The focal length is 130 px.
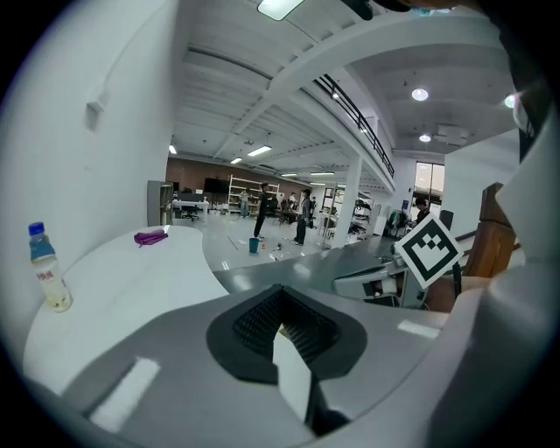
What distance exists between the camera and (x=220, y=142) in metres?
3.66

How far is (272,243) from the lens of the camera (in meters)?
3.50

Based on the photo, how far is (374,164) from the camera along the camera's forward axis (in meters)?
3.37

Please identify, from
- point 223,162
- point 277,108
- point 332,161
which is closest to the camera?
point 277,108

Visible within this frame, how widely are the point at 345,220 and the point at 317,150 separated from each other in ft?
6.72

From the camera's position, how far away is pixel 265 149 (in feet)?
10.57

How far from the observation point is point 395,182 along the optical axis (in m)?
5.28

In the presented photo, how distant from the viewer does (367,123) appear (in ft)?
9.69

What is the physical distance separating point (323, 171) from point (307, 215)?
7.470 ft

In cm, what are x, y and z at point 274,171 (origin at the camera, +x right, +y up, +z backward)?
(-18.3, 213.4, -546.5)

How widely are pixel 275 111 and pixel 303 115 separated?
64.8cm

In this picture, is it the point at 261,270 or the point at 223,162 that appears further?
the point at 223,162

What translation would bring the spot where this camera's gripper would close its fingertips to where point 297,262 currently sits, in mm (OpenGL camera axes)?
(337, -688, -2169)

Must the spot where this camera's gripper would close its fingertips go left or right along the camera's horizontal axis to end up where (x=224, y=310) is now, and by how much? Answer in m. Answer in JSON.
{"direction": "left", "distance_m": 0.039}

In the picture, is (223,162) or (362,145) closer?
(362,145)

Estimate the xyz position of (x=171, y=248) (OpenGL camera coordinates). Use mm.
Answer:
(-477, -122, -485)

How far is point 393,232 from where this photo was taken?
5462mm

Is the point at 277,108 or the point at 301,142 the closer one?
the point at 277,108

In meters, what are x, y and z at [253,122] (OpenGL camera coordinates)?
(-0.562, 2.220, -2.508)

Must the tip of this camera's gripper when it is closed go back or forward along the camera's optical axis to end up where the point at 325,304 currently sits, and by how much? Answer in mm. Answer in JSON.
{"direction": "back", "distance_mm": 37}

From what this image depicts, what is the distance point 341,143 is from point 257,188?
12.367 ft

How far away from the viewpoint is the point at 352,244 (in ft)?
12.39

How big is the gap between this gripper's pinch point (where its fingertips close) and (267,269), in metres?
1.96

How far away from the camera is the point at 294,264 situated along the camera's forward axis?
7.238ft

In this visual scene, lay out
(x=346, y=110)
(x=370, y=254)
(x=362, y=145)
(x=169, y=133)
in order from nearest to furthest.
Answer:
(x=169, y=133)
(x=346, y=110)
(x=362, y=145)
(x=370, y=254)

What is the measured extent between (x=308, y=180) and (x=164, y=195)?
16.573 feet

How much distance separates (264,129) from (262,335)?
11.866ft
